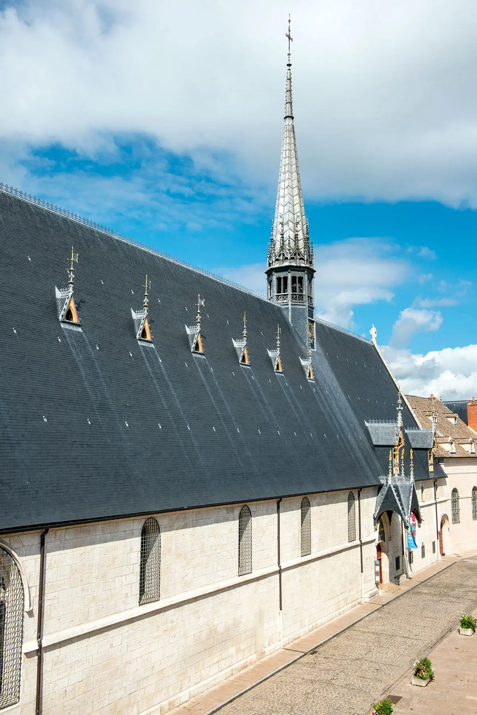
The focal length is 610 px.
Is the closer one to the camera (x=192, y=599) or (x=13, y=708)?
(x=13, y=708)

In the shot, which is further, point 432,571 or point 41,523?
point 432,571

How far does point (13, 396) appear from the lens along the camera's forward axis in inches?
723

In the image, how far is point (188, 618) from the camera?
2200 centimetres

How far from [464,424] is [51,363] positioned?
51.7 meters

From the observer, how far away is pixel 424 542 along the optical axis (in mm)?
48594

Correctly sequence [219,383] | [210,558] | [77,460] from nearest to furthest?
[77,460] → [210,558] → [219,383]

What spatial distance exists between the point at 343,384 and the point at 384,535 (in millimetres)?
10616

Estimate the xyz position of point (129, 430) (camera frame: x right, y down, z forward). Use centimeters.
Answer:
(-391, 262, 2205)

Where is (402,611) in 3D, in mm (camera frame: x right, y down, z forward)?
(9306, 14439, 34906)

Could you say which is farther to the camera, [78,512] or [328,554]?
[328,554]

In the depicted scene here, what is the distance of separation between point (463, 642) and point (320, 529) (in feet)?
27.6

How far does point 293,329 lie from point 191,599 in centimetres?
2314

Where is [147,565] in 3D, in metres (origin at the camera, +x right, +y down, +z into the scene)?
(-3.07, 7.01, 20.72)

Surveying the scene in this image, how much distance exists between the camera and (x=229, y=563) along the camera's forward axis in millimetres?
24531

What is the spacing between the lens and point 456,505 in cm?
5500

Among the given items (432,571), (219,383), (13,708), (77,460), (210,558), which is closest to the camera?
(13,708)

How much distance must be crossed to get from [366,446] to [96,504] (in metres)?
24.8

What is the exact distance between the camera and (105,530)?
18.9 m

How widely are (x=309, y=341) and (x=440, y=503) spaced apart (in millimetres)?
20812

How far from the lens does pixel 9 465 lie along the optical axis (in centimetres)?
1694

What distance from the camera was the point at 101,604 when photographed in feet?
60.7

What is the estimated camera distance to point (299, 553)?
29625 millimetres
